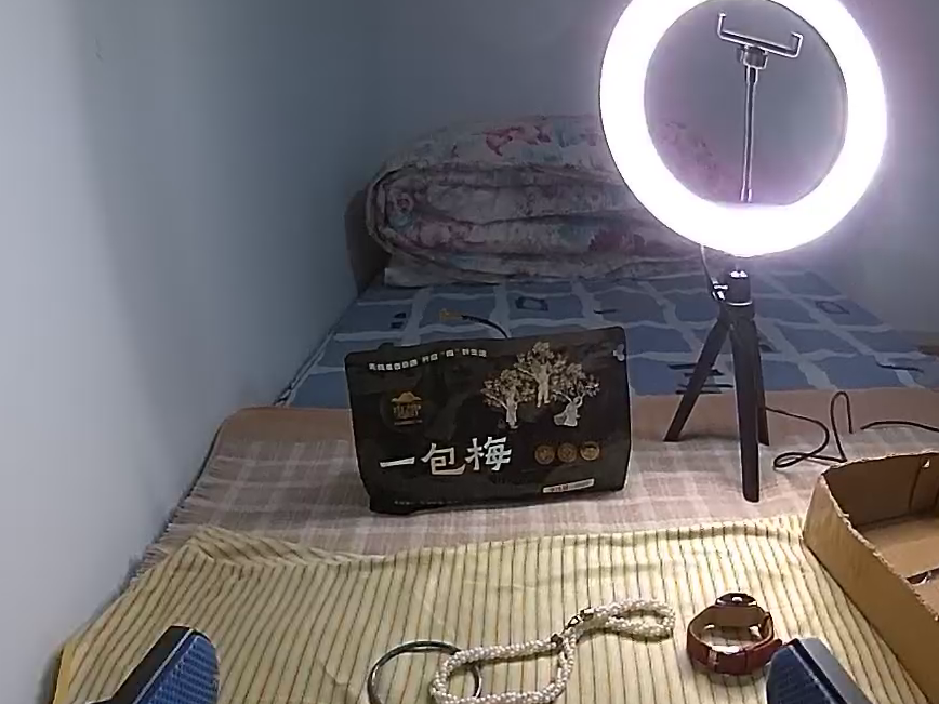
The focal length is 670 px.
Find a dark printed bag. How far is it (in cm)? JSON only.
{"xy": [523, 416], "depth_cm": 56.4}
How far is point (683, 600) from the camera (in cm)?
46.0
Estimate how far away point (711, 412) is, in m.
0.724
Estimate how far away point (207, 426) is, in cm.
68.2
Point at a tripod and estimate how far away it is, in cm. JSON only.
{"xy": [732, 323], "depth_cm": 56.4}
